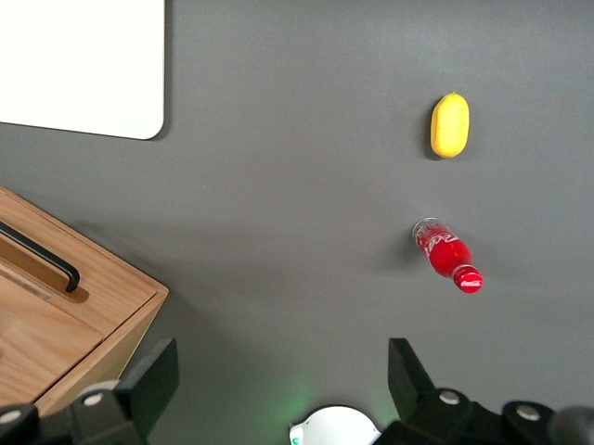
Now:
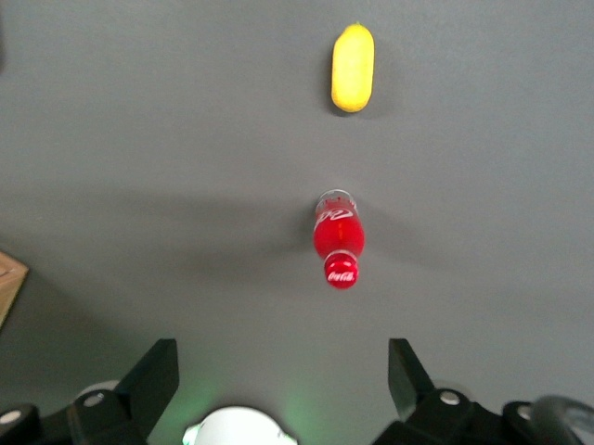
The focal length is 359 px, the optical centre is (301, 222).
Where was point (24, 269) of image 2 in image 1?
[166, 289]
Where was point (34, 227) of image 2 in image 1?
[178, 254]
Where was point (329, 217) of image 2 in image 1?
[442, 240]
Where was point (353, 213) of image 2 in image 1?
[456, 236]
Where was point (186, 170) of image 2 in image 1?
[307, 205]
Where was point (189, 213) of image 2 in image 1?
[307, 240]
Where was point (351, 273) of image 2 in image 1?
[478, 281]
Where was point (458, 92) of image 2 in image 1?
[529, 138]
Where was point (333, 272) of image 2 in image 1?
[464, 280]
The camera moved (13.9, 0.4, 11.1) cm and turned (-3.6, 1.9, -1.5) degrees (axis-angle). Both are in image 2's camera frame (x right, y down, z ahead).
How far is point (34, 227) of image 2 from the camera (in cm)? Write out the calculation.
Same point in image 1: (178, 254)
Lens distortion: small
Corrected for the turn = (178, 254) rotated by (3.6, -1.9, 1.5) degrees = (164, 228)
Disparity in x = 164 - 34 = 130 px
Pixels from centre = 164 - 301 = -137 px
Depth = (focal length · move right - pixels from centre · move ahead) / disparity = (359 · 13.9 - (-137) · 11.1) / 130 = (4990.1 - (-1520.7)) / 130 = 6510.8 / 130 = 50.1 cm
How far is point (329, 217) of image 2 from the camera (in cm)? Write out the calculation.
Same point in image 1: (442, 240)
Lens distortion: small
Corrected for the turn = (442, 240) rotated by (3.6, -1.9, 1.5) degrees = (428, 221)
Disparity in x = 428 - 329 = 99 px
Pixels from centre = 428 - 301 = 127 px
Depth = (focal length · move right - pixels from centre · move ahead) / disparity = (359 · 13.9 - 127 · 11.1) / 99 = (4990.1 - 1409.7) / 99 = 3580.4 / 99 = 36.2 cm
